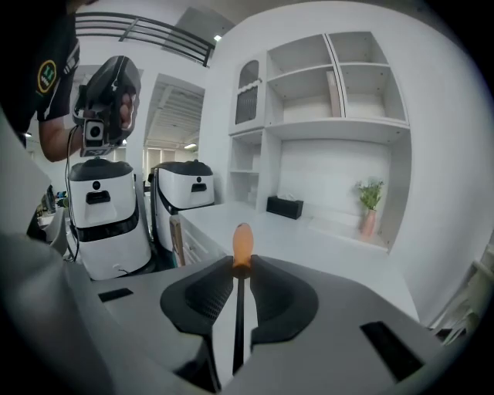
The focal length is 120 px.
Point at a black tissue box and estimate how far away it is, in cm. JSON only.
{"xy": [290, 209], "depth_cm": 65.2}
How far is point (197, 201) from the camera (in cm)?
103.4
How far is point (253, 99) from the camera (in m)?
0.609
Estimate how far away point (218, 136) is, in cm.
127.2
